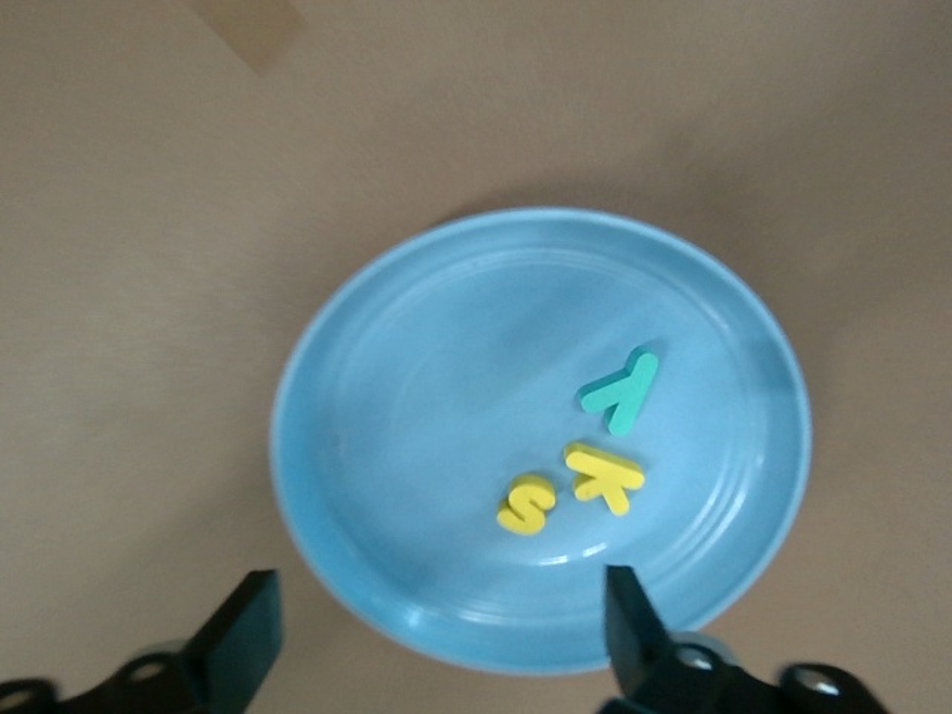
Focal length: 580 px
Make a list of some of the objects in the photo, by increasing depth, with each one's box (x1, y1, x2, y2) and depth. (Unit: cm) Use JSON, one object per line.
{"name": "yellow letter", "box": [564, 442, 644, 516], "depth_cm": 22.8}
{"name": "blue plate", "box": [272, 208, 811, 674], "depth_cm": 22.8}
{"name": "yellow letter", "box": [497, 473, 556, 536], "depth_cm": 23.5}

